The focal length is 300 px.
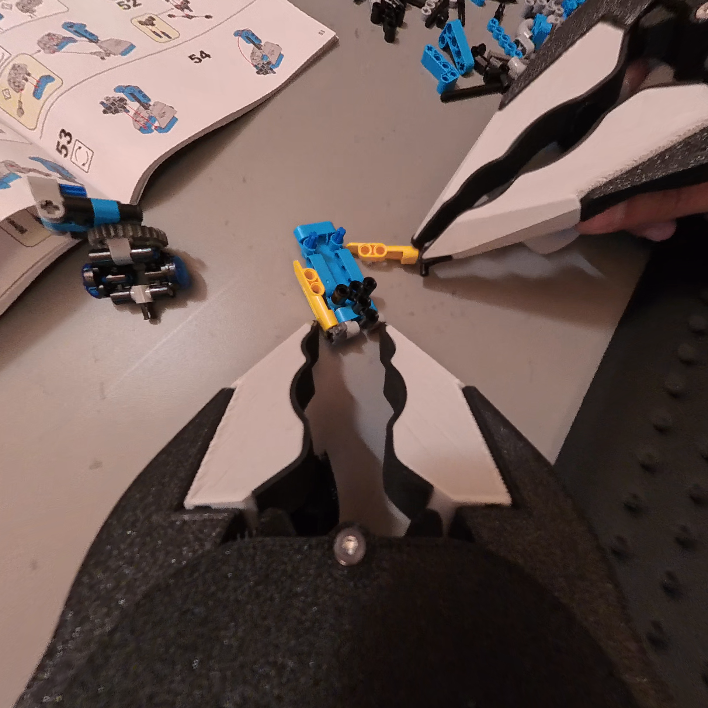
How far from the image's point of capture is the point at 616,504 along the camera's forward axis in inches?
5.37

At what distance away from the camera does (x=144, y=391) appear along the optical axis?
13.8 cm

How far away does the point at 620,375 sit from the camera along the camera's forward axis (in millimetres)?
162

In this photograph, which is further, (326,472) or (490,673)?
(326,472)

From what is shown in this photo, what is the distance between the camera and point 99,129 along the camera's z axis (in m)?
0.148

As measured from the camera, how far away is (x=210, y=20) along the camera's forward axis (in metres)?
0.186

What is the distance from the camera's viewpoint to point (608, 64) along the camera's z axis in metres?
0.110

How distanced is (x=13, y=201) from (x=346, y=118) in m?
0.173

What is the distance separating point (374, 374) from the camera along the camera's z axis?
0.155 metres

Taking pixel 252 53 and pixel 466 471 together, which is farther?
pixel 252 53

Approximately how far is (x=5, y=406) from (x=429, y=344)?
0.197 metres

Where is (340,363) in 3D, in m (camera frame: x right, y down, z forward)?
(-0.007, 0.005, 0.154)

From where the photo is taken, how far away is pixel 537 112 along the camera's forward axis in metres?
0.122

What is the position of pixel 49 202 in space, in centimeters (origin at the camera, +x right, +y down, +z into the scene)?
(-11.4, -5.7, 11.2)

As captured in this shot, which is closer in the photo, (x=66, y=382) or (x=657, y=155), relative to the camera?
(x=657, y=155)

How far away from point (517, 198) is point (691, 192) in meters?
0.062

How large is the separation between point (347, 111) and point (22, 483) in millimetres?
256

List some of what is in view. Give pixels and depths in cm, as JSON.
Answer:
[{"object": "small blue assembly", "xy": [331, 268], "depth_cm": 15.5}, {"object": "black perforated mat", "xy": [651, 421], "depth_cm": 14.8}, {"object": "open instruction booklet", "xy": [153, 76], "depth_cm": 16.3}]
